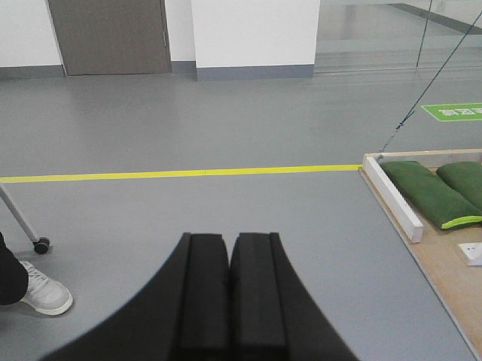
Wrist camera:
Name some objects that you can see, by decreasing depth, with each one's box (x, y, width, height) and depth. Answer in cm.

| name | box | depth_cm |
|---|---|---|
| gray door | [48, 0, 122, 75] | 309.3 |
| green cushion | [437, 162, 45, 49] | 155.1 |
| white wooden frame | [361, 149, 121, 94] | 141.1 |
| green cushion | [380, 161, 102, 68] | 139.8 |
| black caster wheel | [34, 237, 16, 17] | 136.4 |
| white power socket | [458, 242, 24, 24] | 124.5 |
| white sneaker | [20, 261, 53, 55] | 114.4 |

